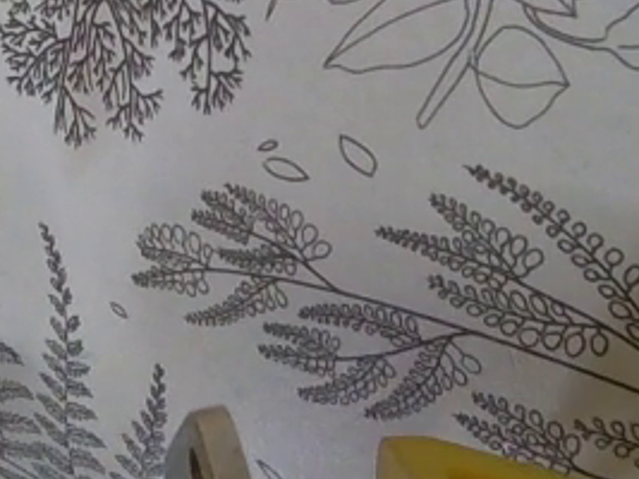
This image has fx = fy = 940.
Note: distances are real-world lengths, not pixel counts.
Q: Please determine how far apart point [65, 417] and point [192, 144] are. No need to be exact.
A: approximately 2 inches
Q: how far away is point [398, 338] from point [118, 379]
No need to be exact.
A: approximately 2 inches
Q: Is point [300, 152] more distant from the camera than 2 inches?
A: yes
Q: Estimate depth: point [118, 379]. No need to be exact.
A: approximately 6 inches
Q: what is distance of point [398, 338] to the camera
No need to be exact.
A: approximately 4 inches
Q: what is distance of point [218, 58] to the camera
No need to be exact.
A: approximately 4 inches
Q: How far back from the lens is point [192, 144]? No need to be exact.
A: approximately 5 inches
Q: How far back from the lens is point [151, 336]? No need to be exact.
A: approximately 5 inches
